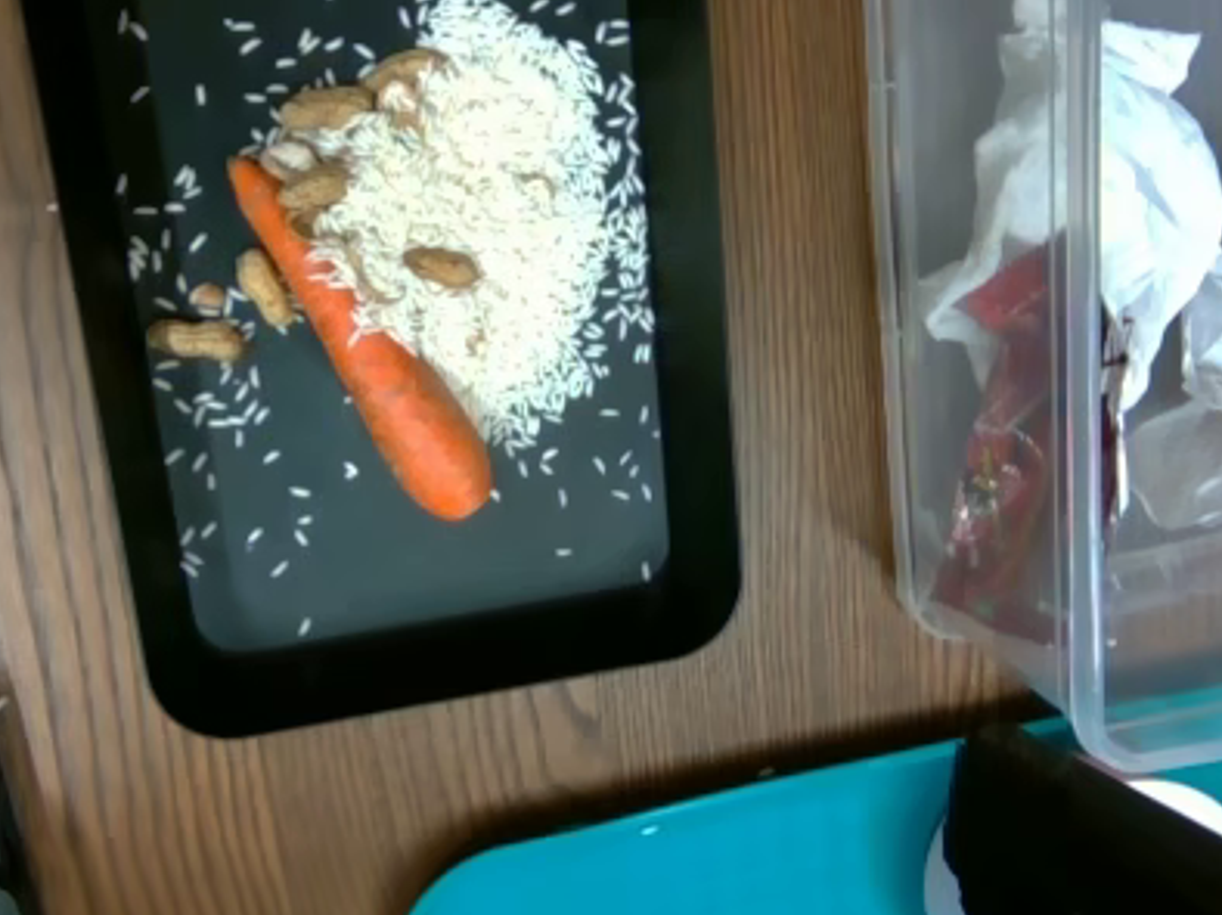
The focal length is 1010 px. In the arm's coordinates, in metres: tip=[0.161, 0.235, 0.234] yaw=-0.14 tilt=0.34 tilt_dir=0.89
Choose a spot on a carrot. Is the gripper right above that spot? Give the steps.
Carrot: at (426, 438)
Going straight down, the gripper lands at: (339, 391)
Error right in the picture ≈ 0.026 m
Error up in the picture ≈ -0.012 m
Picture right, in the arm's axes = (cos(yaw), sin(yaw)) = (cos(-0.14), sin(-0.14)) = (0.990, -0.140)
Picture up, in the arm's axes = (-sin(yaw), cos(yaw)) = (0.140, 0.990)
Move = error right × picture right + error up × picture up = 0.026 × (0.990, -0.140) + (-0.012) × (0.140, 0.990) = (0.024, -0.016) m
Goal = tip + move = (0.161, 0.235) + (0.024, -0.016) = (0.185, 0.219) m
Length of the move = √(0.024² + (-0.016)²) = 0.029 m
Lined up (within 0.02 m)? 0.029 ≥ 0.02, so no
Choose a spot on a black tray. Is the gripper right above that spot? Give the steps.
Black tray: at (584, 578)
Going straight down, the gripper lands at: (339, 391)
Error right in the picture ≈ 0.085 m
Error up in the picture ≈ -0.067 m
Picture right, in the arm's axes = (cos(yaw), sin(yaw)) = (cos(-0.14), sin(-0.14)) = (0.990, -0.140)
Picture up, in the arm's axes = (-sin(yaw), cos(yaw)) = (0.140, 0.990)
Move = error right × picture right + error up × picture up = 0.085 × (0.990, -0.140) + (-0.067) × (0.140, 0.990) = (0.075, -0.078) m
Goal = tip + move = (0.161, 0.235) + (0.075, -0.078) = (0.236, 0.157) m
Length of the move = √(0.075² + (-0.078)²) = 0.108 m
Lined up (within 0.02 m)? 0.108 ≥ 0.02, so no
